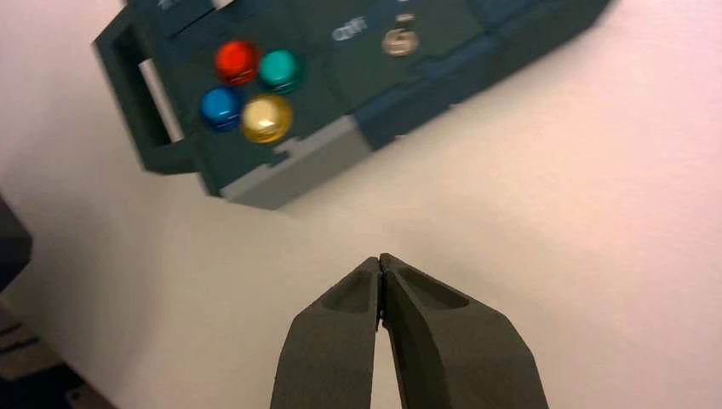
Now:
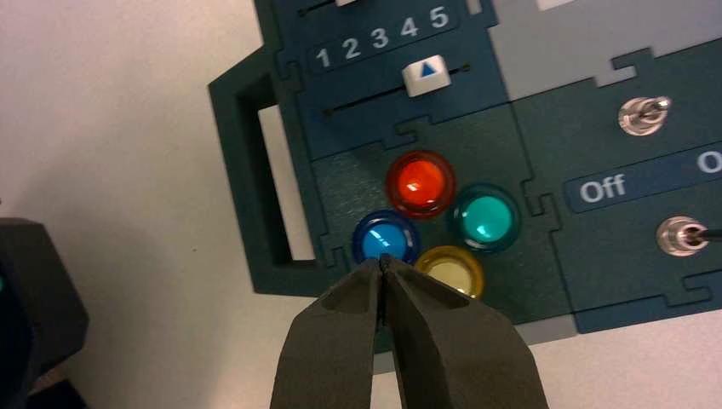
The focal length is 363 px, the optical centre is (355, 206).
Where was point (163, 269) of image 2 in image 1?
[106, 222]
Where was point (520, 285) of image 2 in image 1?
[310, 105]
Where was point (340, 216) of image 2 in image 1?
[192, 99]
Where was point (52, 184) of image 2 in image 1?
[9, 183]
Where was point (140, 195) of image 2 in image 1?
[80, 170]
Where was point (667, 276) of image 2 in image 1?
[396, 70]
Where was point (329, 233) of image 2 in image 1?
[187, 112]
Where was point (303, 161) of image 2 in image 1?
[162, 72]
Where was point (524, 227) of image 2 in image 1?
[305, 68]
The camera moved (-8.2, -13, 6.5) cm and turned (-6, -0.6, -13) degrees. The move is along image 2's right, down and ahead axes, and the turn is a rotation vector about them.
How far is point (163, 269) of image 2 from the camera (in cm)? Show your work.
Match in image 1: (106, 222)
Lens distortion: small
With the camera's turn undone = (106, 222) rotated by (6, 0.6, 13) degrees = (116, 128)
Disparity in y = 128 - 269 = -141 px
Pixels from centre = 128 - 206 = -78 px
Depth = (focal length * move down - pixels from centre * move ahead) / disparity = (363 * (-13) - (-78) * 6.5) / (-141) = (-4719 - (-507)) / (-141) = -4212 / (-141) = 29.9 cm
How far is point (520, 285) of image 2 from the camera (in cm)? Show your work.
Match in image 1: (310, 105)
Lens distortion: small
With the camera's turn undone = (310, 105) rotated by (6, 0.6, 13) degrees = (341, 56)
Disparity in y = 56 - 285 = -229 px
Pixels from centre = 56 - 206 = -150 px
Depth = (focal length * move down - pixels from centre * move ahead) / disparity = (363 * (-13) - (-150) * 6.5) / (-229) = (-4719 - (-975)) / (-229) = -3744 / (-229) = 16.3 cm
